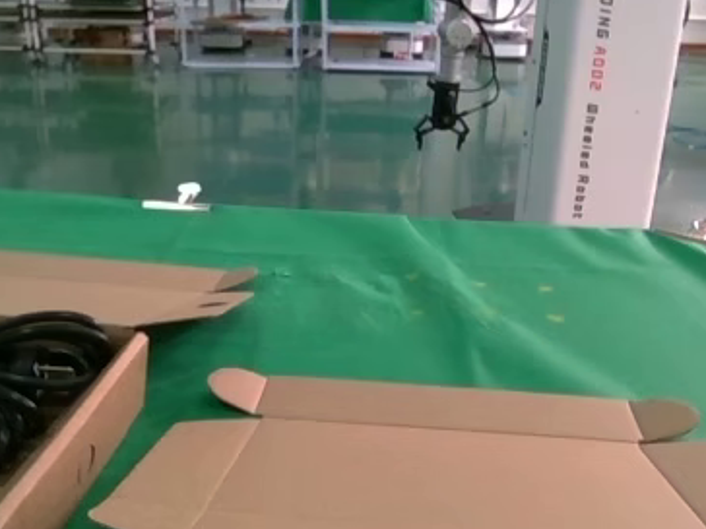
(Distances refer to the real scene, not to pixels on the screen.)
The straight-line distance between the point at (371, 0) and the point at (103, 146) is 2.07 metres.
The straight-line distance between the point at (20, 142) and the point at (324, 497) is 3.75 metres.
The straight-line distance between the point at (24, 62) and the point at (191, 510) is 5.66 metres.
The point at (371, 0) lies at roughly 4.81 metres from the camera.
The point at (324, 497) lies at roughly 0.36 metres from the camera.
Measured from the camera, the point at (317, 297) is 0.63 metres away.
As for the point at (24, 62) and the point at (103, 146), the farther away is the point at (24, 62).
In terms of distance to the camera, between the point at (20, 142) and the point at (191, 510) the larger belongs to the point at (20, 142).
